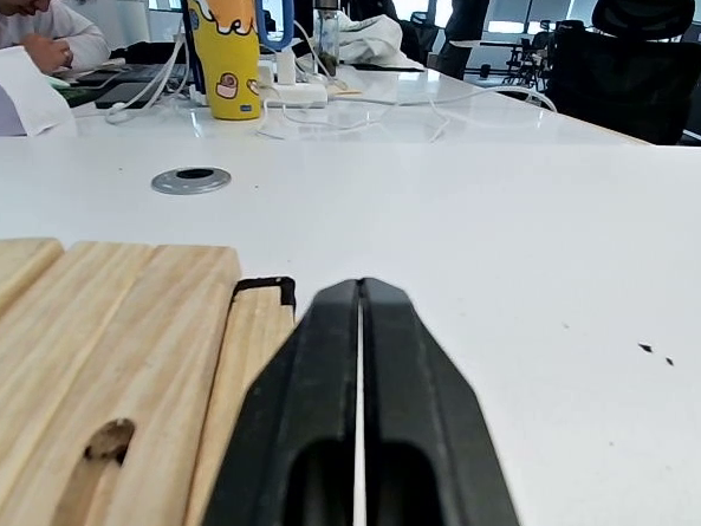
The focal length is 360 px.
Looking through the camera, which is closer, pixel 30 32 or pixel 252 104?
pixel 252 104

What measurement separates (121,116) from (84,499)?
57.3cm

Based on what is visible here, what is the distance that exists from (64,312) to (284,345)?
0.105 metres

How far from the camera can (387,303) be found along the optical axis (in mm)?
78

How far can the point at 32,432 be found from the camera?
0.088 meters

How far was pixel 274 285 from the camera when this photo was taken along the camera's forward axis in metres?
0.157

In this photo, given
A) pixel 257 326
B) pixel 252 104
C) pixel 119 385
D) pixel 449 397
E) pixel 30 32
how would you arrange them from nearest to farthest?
pixel 449 397 < pixel 119 385 < pixel 257 326 < pixel 252 104 < pixel 30 32

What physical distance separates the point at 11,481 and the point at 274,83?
0.630m

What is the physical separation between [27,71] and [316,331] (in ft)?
1.945

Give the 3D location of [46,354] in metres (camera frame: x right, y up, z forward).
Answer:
(-0.094, -0.028, 0.110)

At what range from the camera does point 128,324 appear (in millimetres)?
123

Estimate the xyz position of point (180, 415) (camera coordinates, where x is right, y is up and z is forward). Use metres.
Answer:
(-0.045, -0.041, 0.094)

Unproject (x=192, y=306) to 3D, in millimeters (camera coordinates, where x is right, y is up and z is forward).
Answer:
(-59, -16, 132)

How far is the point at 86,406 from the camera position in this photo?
0.095 metres

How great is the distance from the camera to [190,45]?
50.1cm

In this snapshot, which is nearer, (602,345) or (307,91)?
(602,345)

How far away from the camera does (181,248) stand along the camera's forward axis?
16.5 centimetres

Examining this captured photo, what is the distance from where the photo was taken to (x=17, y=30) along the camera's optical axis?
882mm

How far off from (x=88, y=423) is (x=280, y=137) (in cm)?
40.6

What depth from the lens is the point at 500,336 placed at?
0.164 m

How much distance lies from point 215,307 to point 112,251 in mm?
65

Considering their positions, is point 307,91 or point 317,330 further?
point 307,91

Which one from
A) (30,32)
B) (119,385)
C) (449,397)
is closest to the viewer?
(449,397)
